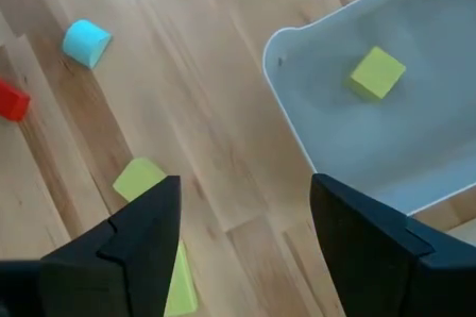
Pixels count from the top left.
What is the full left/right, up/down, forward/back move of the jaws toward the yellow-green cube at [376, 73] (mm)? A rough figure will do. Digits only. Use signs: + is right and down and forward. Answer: (+111, -3, +165)
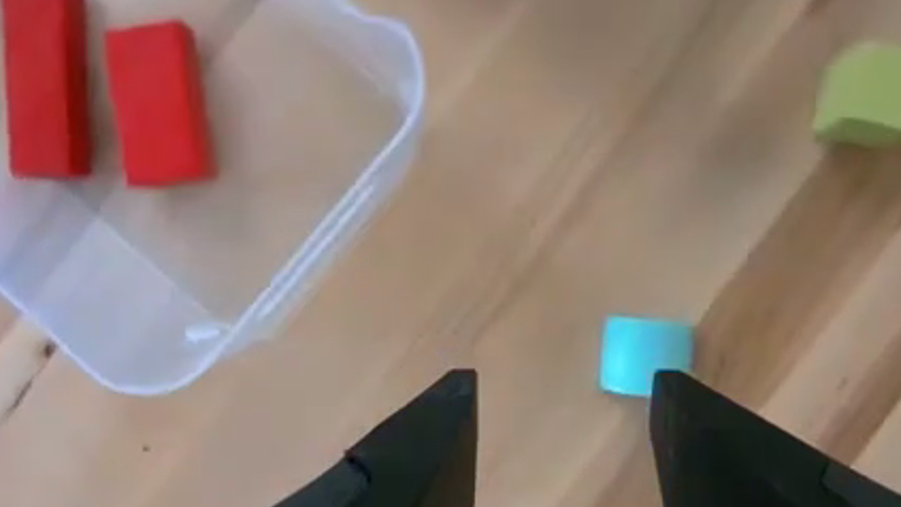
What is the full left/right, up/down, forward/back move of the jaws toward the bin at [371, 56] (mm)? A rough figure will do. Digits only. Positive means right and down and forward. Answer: (-69, -47, +203)
